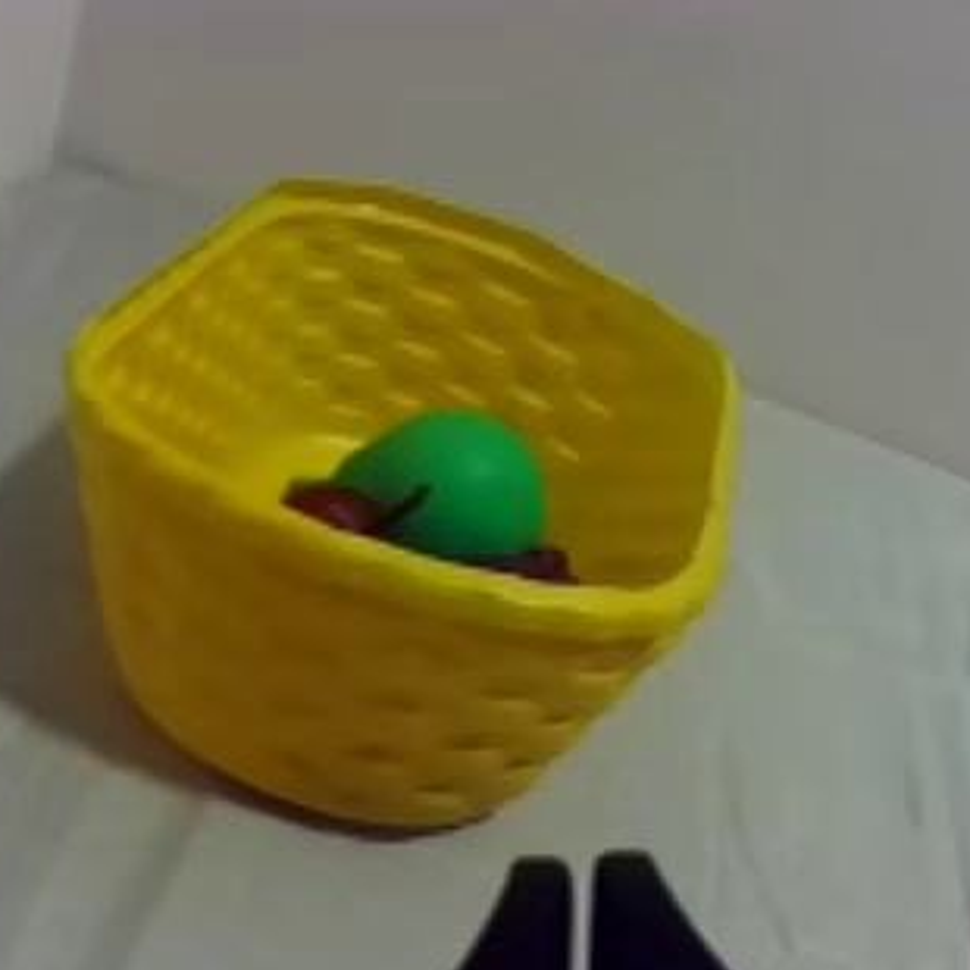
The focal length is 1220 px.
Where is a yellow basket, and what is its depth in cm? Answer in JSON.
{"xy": [348, 674], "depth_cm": 31.9}
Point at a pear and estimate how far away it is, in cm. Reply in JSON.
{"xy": [455, 486], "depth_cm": 42.2}
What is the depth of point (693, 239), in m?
0.690
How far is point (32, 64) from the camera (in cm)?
66.0
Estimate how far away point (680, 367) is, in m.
0.450
